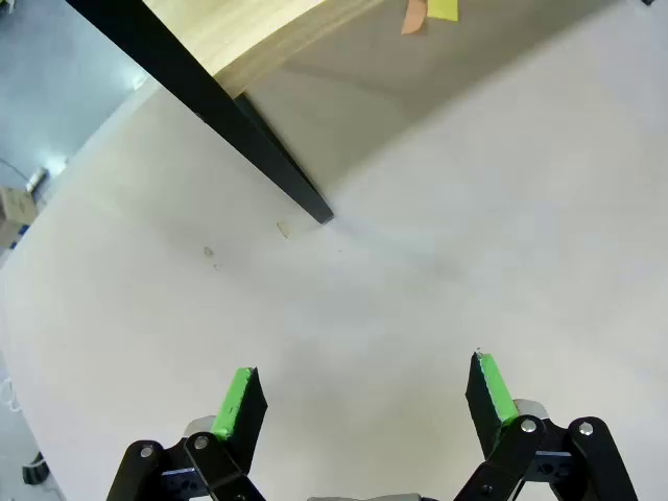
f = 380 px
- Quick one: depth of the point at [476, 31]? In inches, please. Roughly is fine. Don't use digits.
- Ten inches.
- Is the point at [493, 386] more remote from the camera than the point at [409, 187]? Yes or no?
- No.
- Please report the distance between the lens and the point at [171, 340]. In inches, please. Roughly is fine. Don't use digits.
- Ten inches.
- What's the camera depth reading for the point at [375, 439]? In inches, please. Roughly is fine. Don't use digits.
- Nine inches.
